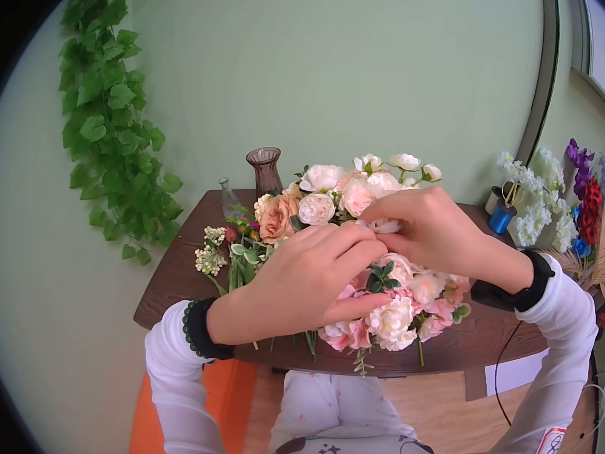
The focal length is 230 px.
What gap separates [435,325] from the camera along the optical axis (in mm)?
210

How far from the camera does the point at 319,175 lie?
23.8 centimetres

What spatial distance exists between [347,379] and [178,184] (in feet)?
2.563

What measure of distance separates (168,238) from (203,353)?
2.234 ft

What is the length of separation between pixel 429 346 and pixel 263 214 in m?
0.428

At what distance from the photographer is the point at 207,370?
716mm

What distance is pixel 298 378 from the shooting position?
1.749ft

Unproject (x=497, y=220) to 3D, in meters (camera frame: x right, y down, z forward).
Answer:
(0.667, -0.034, 0.595)

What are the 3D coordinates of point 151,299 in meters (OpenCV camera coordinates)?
(-0.427, 0.193, 0.526)

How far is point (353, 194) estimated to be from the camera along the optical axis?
0.238 m

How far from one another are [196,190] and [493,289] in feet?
3.268

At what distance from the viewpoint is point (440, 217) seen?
6.09 inches

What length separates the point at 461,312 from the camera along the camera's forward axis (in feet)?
0.781

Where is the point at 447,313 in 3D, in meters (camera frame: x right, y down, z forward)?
(0.166, 0.100, 0.218)

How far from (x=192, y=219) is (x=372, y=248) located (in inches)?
30.10

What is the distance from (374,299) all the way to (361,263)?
0.108 ft

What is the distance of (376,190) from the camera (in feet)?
0.774

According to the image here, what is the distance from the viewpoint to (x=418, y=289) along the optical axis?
197 millimetres
